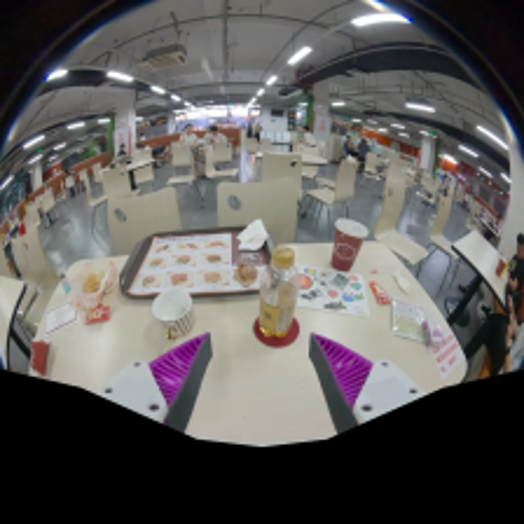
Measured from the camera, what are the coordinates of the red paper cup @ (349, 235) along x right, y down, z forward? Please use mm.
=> (209, -63, 462)
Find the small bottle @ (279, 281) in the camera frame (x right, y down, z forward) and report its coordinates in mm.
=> (23, 30, 288)
